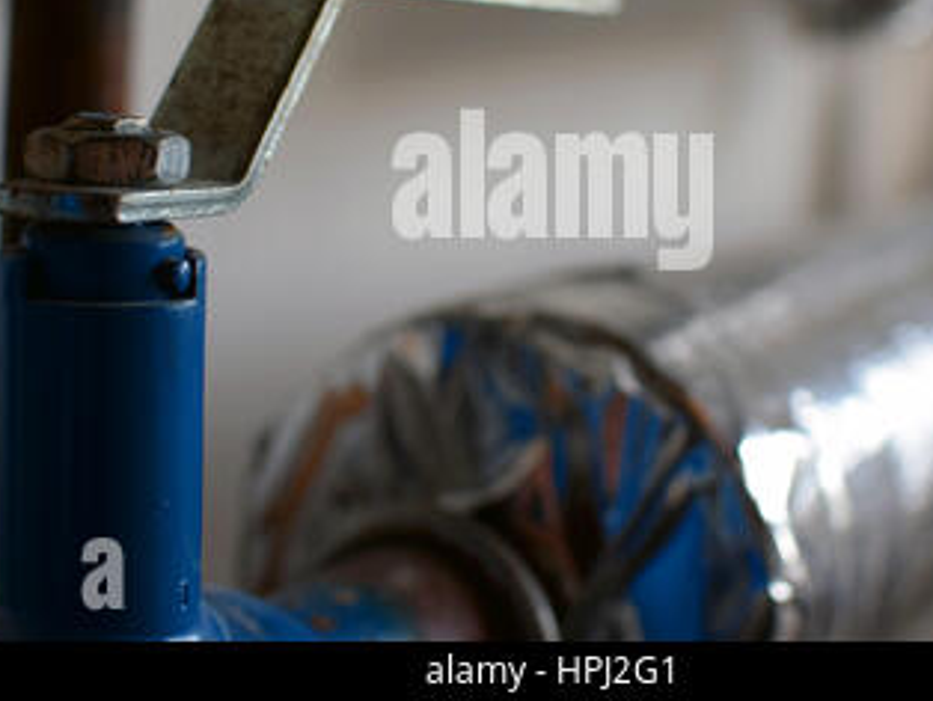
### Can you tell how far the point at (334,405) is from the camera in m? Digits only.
0.412

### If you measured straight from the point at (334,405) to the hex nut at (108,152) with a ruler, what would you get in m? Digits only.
0.122

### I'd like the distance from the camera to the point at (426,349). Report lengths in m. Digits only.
0.404

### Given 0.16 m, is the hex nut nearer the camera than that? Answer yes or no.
no

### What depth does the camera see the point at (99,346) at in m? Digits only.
0.295

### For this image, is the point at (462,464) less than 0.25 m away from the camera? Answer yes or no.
no

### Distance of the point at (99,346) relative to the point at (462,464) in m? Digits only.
0.115

